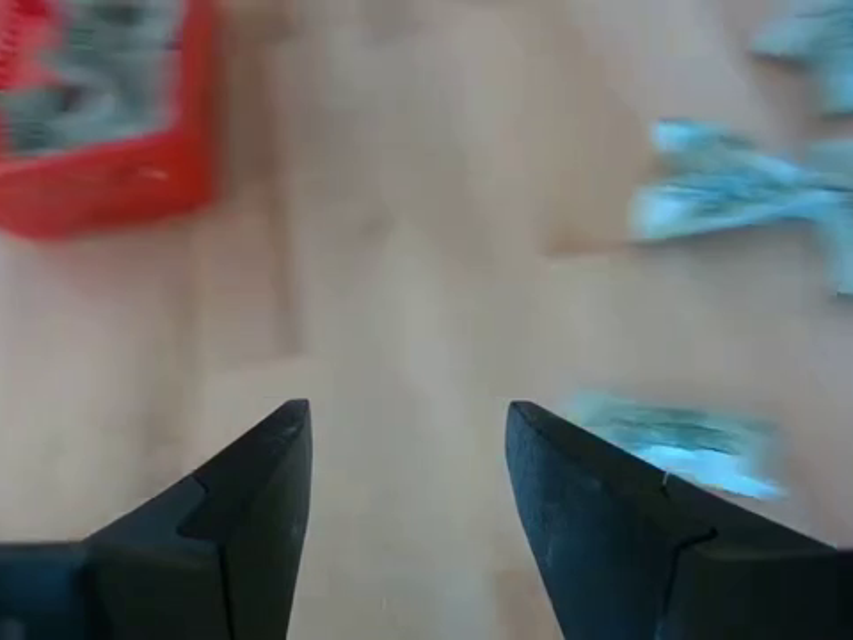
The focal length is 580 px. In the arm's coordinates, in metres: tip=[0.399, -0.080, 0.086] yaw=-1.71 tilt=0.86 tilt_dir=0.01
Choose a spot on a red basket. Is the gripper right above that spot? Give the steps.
Red basket: pixel (123, 184)
Going straight down, the gripper lands at: (436, 505)
Error right in the picture ≈ -0.103 m
Error up in the picture ≈ 0.108 m
Picture right, in the arm's axes = (cos(yaw), sin(yaw)) = (cos(-1.71), sin(-1.71)) = (-0.139, -0.990)
Picture up, in the arm's axes = (-sin(yaw), cos(yaw)) = (0.990, -0.139)
Move = error right × picture right + error up × picture up = -0.103 × (-0.139, -0.990) + 0.108 × (0.990, -0.139) = (0.121, 0.087) m
Target = tip + move = (0.399, -0.080) + (0.121, 0.087) = (0.520, 0.007) m
Distance to move = √(0.121² + 0.087²) = 0.149 m
Lined up (within 0.02 m)? 0.149 ≥ 0.02, so no
